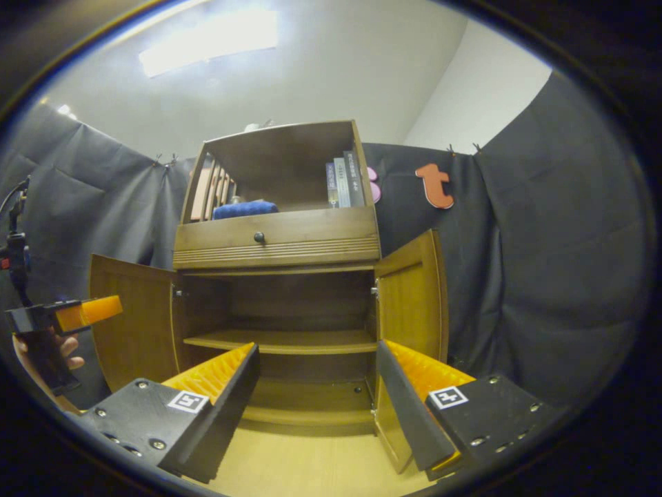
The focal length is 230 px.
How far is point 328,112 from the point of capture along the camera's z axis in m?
1.880

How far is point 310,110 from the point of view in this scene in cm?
182.9

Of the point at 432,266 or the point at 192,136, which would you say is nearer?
the point at 432,266

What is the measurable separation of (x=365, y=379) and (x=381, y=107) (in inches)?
100.70

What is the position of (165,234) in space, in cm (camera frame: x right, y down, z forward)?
(-77.5, -8.2, 83.4)

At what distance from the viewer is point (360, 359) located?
79.9 cm

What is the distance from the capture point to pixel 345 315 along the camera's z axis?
32.30 inches

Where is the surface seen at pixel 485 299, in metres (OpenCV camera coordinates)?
(0.729, 0.260, 0.834)

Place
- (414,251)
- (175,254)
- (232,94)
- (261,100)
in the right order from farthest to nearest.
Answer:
(261,100) > (232,94) > (175,254) > (414,251)

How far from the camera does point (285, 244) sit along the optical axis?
52.0 cm

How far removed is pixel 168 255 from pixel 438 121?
7.625 ft

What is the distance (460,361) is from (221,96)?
8.951 feet

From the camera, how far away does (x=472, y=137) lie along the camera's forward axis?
113.3 centimetres

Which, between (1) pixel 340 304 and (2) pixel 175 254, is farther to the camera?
(1) pixel 340 304

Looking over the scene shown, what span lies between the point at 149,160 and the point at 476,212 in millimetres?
1775

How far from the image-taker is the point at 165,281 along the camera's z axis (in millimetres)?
467

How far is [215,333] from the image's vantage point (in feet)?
2.077

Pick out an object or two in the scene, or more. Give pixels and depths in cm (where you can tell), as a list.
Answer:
- shoe cabinet (277, 248): 51.6 cm
- blue cloth (245, 209): 57.6 cm
- wood floor (315, 462)
